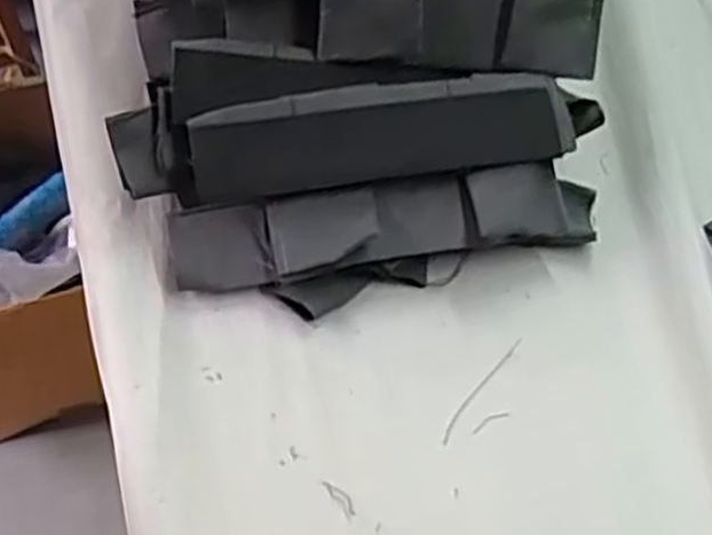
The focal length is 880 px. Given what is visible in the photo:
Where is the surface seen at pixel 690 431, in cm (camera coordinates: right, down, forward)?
(15.5, 7.6, 40.9)

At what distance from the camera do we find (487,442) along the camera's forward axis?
15.71 inches

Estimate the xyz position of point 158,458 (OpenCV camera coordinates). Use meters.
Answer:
(-0.087, 0.084, 0.378)

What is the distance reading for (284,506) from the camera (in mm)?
370

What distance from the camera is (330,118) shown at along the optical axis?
1.442 ft

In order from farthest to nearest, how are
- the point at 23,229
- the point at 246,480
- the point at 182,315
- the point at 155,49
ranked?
the point at 23,229 > the point at 155,49 > the point at 182,315 > the point at 246,480

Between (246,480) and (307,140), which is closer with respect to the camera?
(246,480)

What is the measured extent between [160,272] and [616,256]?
23.8 centimetres

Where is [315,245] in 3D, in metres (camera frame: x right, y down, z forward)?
(-0.020, -0.010, 0.434)

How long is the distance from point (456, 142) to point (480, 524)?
18.6 centimetres

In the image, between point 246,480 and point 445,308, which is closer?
point 246,480

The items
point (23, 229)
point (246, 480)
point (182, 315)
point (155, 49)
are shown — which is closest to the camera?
point (246, 480)

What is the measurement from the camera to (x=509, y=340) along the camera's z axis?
433mm

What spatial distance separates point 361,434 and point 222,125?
0.164 metres

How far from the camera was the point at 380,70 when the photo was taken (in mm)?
461

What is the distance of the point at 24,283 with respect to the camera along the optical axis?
38.36 inches

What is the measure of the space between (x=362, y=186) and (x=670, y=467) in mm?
195

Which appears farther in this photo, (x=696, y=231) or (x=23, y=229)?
(x=23, y=229)

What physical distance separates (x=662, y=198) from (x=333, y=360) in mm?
213

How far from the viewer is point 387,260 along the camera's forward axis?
43.7 centimetres

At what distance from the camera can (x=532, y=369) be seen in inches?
16.66

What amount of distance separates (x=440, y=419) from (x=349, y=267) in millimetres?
89

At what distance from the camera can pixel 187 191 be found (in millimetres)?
442
